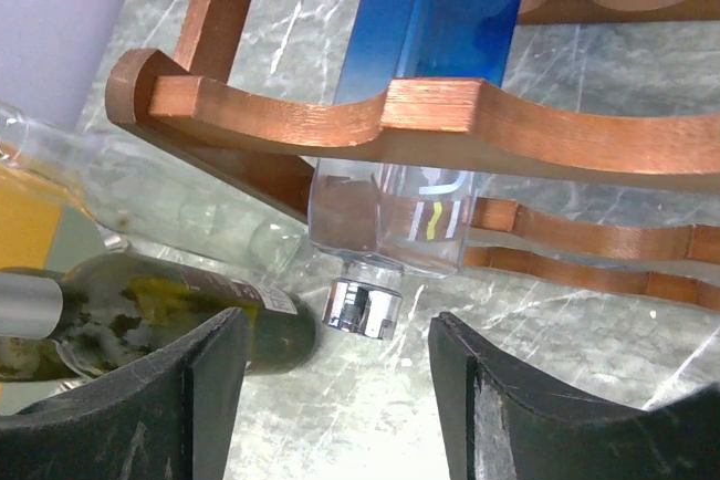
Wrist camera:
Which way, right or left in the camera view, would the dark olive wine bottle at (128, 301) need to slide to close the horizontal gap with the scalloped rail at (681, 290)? Right.
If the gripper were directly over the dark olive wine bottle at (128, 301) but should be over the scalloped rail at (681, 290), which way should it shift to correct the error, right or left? Right.
